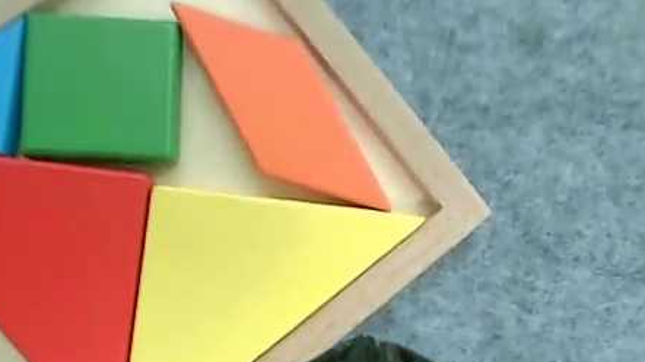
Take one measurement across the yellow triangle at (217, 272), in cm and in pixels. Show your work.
True size ≈ 4.7 cm
Edge pixels: (153, 194), (274, 343)
Size in the image = sqrt((274 - 153)^2 + (343 - 194)^2) = 192 px
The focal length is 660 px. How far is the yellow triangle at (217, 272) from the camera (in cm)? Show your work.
Distance = focal length * true size / size in the image = 660 * 4.7 / 192 = 16.2 cm
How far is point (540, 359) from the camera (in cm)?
18.2
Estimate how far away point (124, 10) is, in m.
0.169
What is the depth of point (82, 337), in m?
0.156
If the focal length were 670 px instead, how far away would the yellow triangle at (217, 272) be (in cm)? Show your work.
Distance = focal length * true size / size in the image = 670 * 4.7 / 192 = 16.4 cm
